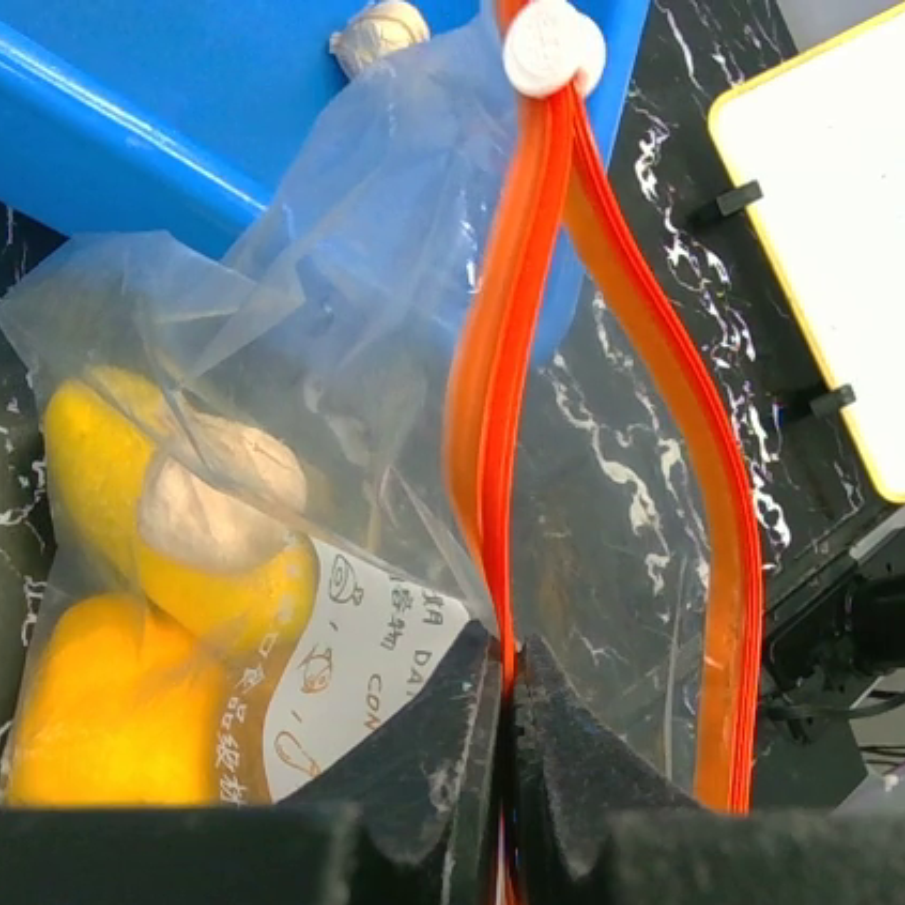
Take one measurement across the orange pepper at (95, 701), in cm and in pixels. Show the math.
Physical size ≈ 6.1 cm
Endpoints: (27, 695), (219, 714)
Size in pixels = √((219 - 27)² + (714 - 695)²) = 193 px
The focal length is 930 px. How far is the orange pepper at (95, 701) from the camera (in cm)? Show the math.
Depth = focal length · physical size / size in pixels = 930 · 6.1 / 193 = 29.4 cm
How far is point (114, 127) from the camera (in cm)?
26.3
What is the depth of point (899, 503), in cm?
68.4
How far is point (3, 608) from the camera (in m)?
0.329
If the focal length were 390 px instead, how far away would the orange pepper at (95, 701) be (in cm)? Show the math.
Depth = focal length · physical size / size in pixels = 390 · 6.1 / 193 = 12.3 cm
